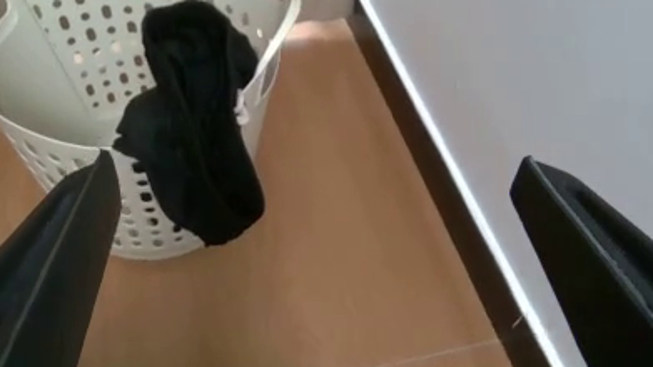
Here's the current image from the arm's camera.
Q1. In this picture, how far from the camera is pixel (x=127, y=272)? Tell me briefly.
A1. 826 millimetres from the camera.

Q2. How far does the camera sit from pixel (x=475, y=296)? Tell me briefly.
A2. Maybe 880 millimetres.

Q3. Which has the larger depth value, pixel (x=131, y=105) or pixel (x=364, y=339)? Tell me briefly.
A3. Probably pixel (x=364, y=339).

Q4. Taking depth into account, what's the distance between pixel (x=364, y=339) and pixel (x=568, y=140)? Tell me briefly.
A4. Looks like 393 millimetres.

